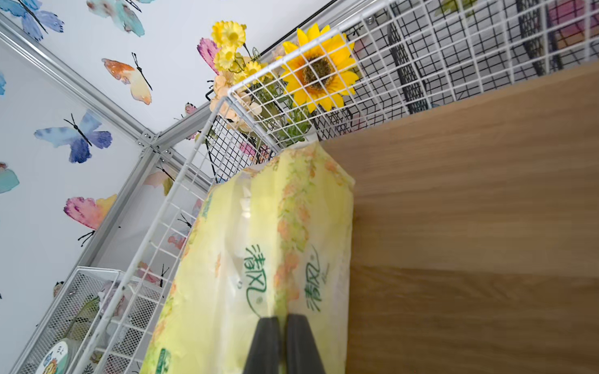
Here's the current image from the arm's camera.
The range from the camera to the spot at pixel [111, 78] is 0.532 meters.
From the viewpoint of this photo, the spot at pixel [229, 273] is 0.113 meters away.
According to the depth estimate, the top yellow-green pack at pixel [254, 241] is 0.114 meters from the camera.
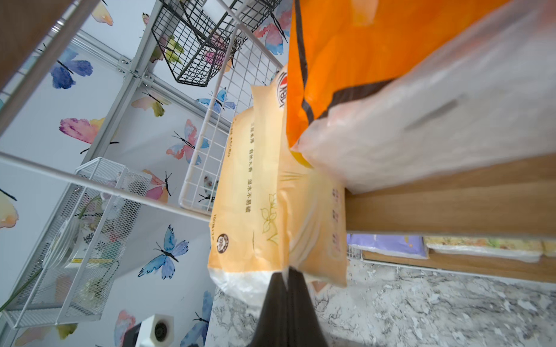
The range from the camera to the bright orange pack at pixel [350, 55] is 0.072 meters.
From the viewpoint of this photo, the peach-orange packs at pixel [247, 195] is 0.132 meters away.
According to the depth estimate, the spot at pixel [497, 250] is 0.202 meters from the camera.
